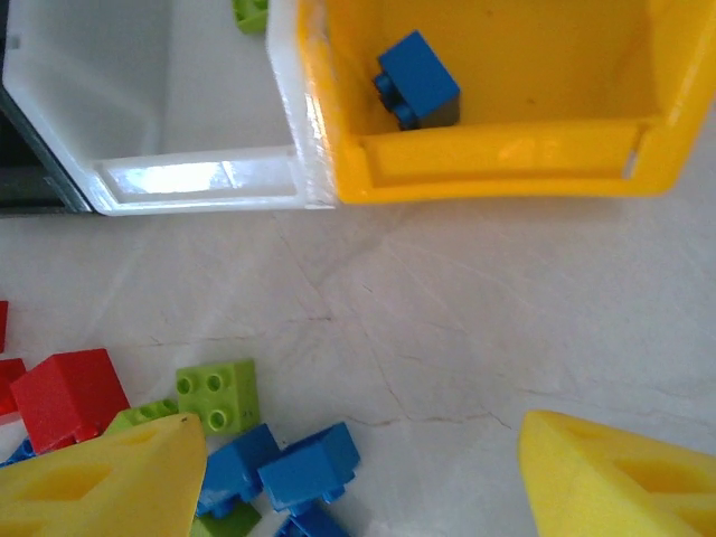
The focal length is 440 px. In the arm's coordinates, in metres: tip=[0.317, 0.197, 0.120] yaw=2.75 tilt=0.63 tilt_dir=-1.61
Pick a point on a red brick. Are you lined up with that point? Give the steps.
Red brick: at (69, 394)
Spot straight below the gripper: (418, 377)
Gap right in the picture ≈ -0.162 m
Gap up in the picture ≈ -0.008 m
Picture right, in the arm's axes = (cos(yaw), sin(yaw)) = (cos(2.75), sin(2.75)) = (-0.924, 0.382)
Picture up, in the arm's axes = (-sin(yaw), cos(yaw)) = (-0.382, -0.924)
Move = gap right * picture right + gap up * picture up = -0.162 * (-0.924, 0.382) + (-0.008) * (-0.382, -0.924) = (0.153, -0.054) m
Goal = tip + move = (0.317, 0.197) + (0.153, -0.054) = (0.470, 0.143) m
Length of the move = sqrt(0.153^2 + (-0.054)^2) = 0.162 m
Lined up (within 0.02 m)? 0.162 >= 0.02, so no
